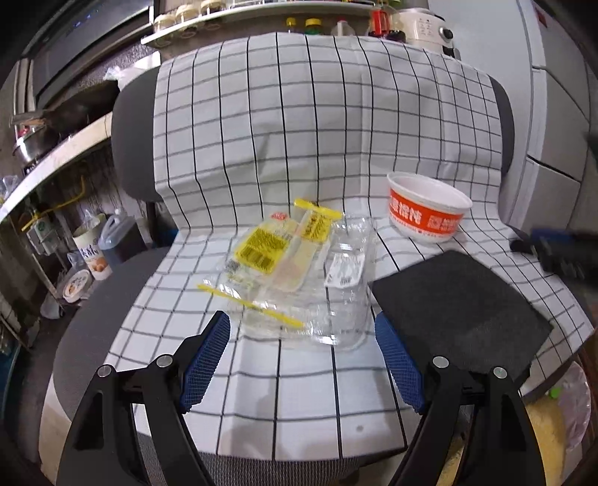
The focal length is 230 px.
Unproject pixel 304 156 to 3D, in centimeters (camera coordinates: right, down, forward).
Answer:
(0.4, -14.6, 32.0)

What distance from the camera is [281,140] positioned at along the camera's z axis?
303 mm

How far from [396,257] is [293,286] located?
143 mm

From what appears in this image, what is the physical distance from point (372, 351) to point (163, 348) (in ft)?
0.680

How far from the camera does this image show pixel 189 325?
225 millimetres

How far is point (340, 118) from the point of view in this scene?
298 millimetres

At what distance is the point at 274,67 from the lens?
257 millimetres

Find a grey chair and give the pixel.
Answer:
[93,299]

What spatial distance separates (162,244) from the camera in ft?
1.333

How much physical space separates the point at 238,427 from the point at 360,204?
364mm

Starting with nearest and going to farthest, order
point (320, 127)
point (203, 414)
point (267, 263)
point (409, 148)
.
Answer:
point (203, 414)
point (267, 263)
point (320, 127)
point (409, 148)

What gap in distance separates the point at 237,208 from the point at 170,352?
251 mm

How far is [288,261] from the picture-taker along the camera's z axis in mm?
272

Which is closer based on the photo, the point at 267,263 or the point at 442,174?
the point at 267,263

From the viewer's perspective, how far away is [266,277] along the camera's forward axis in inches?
9.60

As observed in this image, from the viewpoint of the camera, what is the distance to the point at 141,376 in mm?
61

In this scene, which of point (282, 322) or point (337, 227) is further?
point (337, 227)

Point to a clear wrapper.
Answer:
(299,276)

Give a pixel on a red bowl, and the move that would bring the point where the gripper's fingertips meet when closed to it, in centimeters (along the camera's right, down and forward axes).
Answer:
(426, 217), offset (16.9, -8.6, 14.5)

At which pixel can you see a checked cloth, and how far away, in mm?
[307,142], 309 mm

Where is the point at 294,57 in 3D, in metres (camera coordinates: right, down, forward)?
(-0.010, -0.298, 0.253)
